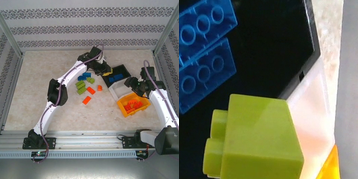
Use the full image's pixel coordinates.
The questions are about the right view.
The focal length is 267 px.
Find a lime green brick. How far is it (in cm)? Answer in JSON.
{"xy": [257, 170], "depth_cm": 6.4}
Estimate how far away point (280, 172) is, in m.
0.064
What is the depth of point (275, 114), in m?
0.080
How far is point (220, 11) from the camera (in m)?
0.204
